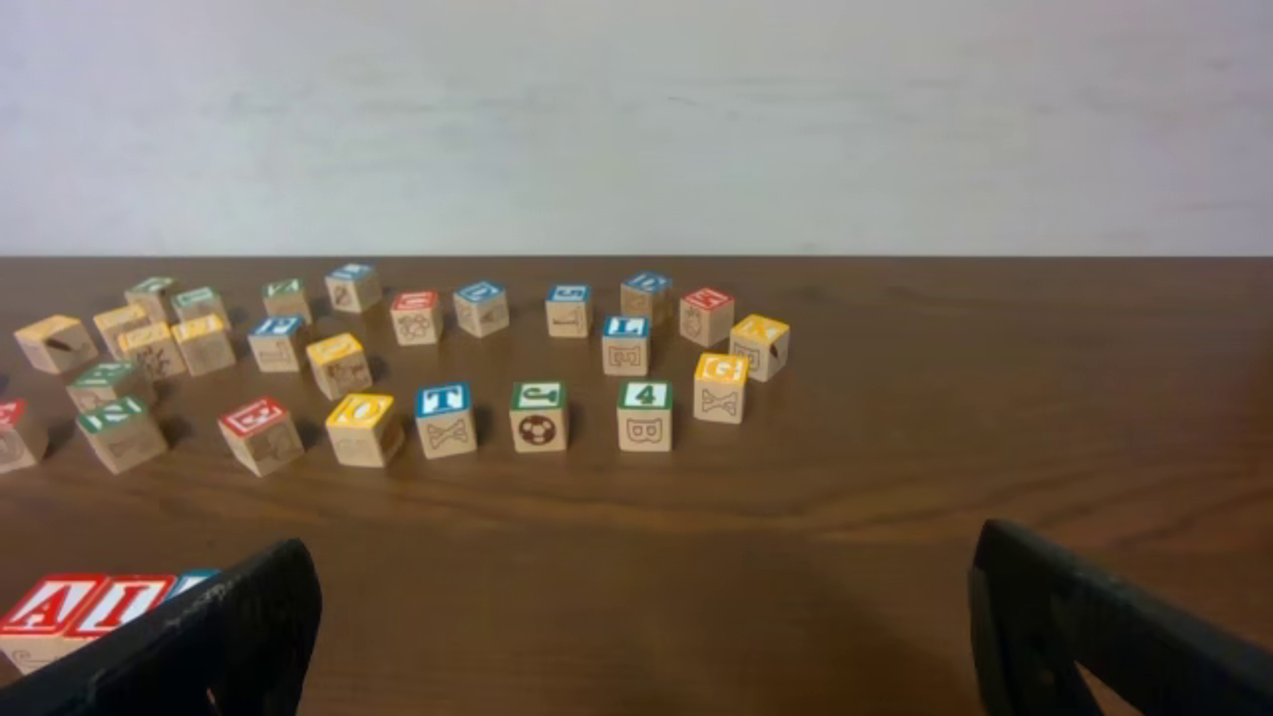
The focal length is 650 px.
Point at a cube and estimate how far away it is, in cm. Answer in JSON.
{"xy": [444, 404], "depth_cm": 37.0}
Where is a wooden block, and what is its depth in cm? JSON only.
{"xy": [542, 406], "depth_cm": 36.7}
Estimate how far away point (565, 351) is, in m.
0.475
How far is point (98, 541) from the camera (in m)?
0.328
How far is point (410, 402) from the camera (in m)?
0.426
